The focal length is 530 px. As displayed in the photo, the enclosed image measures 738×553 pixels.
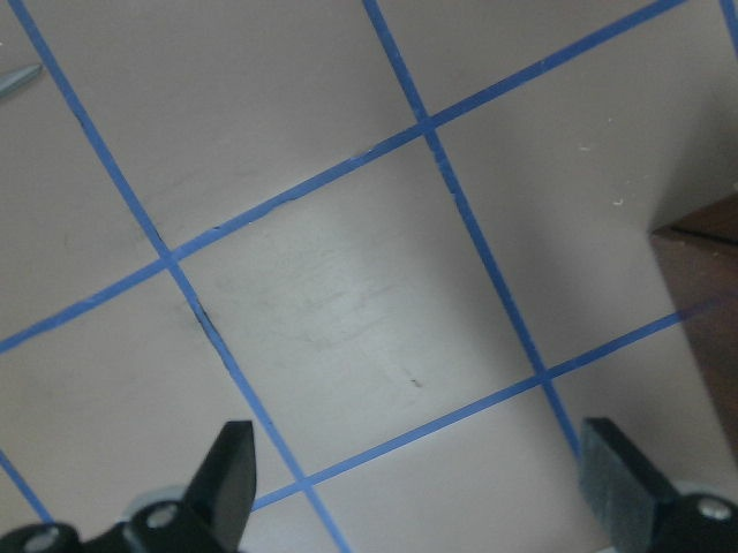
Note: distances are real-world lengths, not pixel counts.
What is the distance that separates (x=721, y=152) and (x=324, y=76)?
1.063 feet

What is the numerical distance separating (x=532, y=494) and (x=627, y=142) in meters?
0.32

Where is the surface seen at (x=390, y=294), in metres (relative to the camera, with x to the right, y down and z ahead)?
(0.014, 0.016, 0.455)

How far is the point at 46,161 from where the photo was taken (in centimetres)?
44.4

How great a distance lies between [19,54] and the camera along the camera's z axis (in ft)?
1.40

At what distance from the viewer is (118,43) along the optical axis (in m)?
0.43

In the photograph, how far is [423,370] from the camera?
0.47 m

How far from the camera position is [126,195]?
44.3 cm

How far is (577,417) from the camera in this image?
0.47 meters

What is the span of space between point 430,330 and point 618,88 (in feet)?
0.81

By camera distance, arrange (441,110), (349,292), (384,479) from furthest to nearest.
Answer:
(384,479), (349,292), (441,110)

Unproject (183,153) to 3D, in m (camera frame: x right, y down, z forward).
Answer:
(-0.156, -0.100, 0.438)

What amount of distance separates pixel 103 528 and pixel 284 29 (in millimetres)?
478

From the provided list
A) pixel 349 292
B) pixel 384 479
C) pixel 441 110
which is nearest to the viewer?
pixel 441 110

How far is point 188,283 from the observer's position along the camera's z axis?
17.90 inches

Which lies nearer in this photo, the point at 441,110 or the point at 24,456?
the point at 441,110

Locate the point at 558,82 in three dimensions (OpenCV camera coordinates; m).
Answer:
(0.146, -0.152, 0.420)

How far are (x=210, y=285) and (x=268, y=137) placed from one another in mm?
134

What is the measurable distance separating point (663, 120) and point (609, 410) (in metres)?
0.25

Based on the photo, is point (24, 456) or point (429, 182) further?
point (24, 456)

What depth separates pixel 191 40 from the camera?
42.4 cm

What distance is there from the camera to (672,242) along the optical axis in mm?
404
